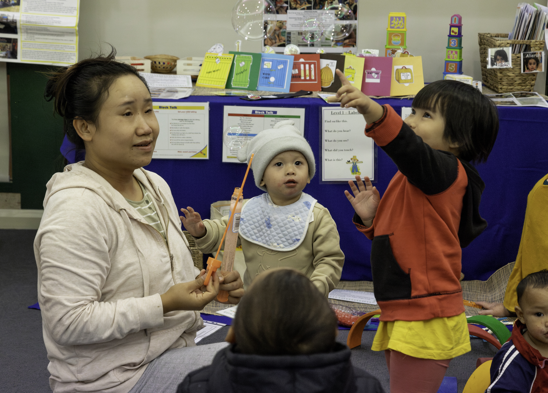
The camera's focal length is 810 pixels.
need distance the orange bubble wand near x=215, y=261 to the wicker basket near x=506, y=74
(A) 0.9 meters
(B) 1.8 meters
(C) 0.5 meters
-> B
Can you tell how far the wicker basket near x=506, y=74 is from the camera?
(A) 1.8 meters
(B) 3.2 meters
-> B
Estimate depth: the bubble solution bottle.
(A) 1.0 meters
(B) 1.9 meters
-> B
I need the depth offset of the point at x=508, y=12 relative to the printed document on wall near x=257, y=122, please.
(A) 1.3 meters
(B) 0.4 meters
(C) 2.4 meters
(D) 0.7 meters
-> D
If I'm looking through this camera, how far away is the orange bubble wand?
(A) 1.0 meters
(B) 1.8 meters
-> B
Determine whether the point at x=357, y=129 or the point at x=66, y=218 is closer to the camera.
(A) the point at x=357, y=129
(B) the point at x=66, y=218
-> B
